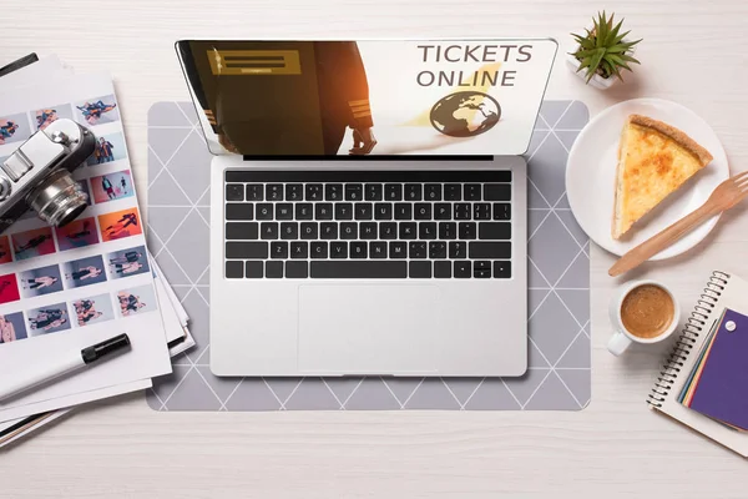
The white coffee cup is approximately 0.060m in width.
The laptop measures 0.298m across.
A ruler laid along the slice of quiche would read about 0.118m.
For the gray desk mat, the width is 0.417m.
